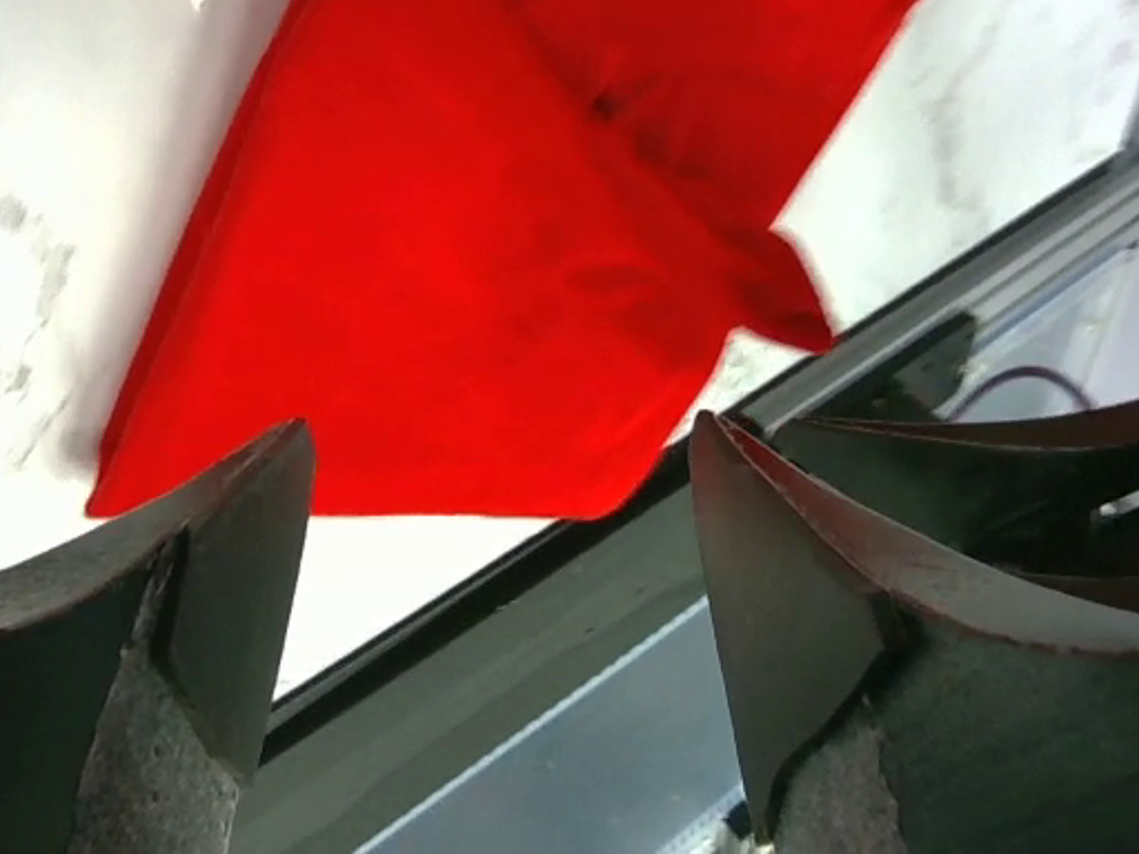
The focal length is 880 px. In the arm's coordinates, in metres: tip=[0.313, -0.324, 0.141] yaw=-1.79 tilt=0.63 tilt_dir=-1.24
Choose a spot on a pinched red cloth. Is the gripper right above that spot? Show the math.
Pinched red cloth: at (590, 18)
Spot straight below the gripper: (264, 191)
Offset right in the picture: about 0.107 m
Offset up in the picture: about 0.031 m
Picture right, in the arm's axes = (cos(yaw), sin(yaw)) = (cos(-1.79), sin(-1.79)) = (-0.217, -0.976)
Picture up, in the arm's axes = (-sin(yaw), cos(yaw)) = (0.976, -0.217)
Move = offset right * picture right + offset up * picture up = 0.107 * (-0.217, -0.976) + 0.031 * (0.976, -0.217) = (0.007, -0.111) m
New position = tip + move = (0.313, -0.324) + (0.007, -0.111) = (0.320, -0.435) m
Distance to move = sqrt(0.007^2 + (-0.111)^2) = 0.111 m
Lined up (within 0.02 m)? 0.111 >= 0.02, so no
